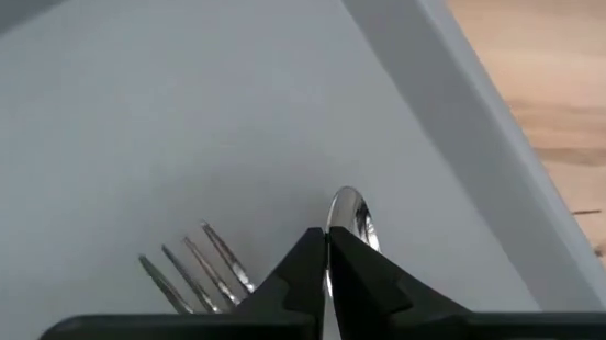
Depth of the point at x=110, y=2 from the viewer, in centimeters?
12.0 cm

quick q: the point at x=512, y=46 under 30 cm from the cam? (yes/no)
Yes

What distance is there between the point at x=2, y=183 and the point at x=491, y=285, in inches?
7.4 in

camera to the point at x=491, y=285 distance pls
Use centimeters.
15.2 cm

